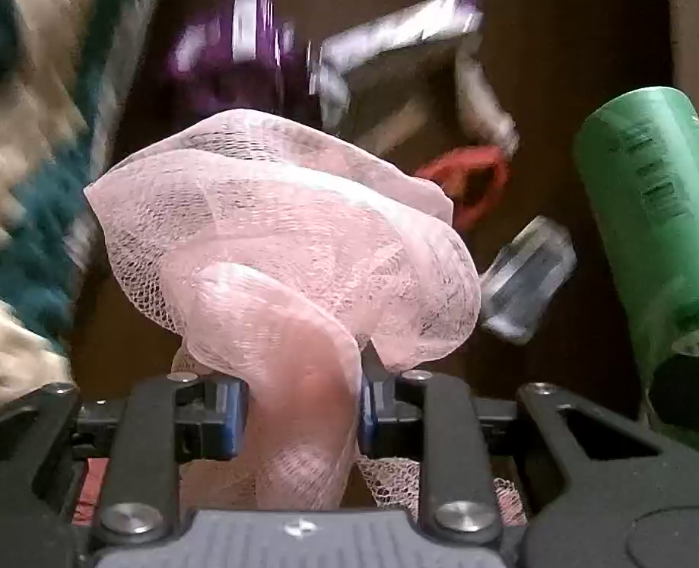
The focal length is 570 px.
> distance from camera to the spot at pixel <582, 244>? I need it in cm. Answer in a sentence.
The spot at pixel <582, 244> sits 62.4 cm from the camera.
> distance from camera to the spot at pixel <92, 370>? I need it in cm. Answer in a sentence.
The spot at pixel <92, 370> sits 50.4 cm from the camera.
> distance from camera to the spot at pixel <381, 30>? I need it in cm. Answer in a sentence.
The spot at pixel <381, 30> sits 51.0 cm from the camera.
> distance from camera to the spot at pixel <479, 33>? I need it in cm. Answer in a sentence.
The spot at pixel <479, 33> sits 52.7 cm from the camera.
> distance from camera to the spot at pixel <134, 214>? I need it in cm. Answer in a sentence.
The spot at pixel <134, 214> sits 13.0 cm from the camera.
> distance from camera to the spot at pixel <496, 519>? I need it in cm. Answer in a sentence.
The spot at pixel <496, 519> sits 6.6 cm from the camera.
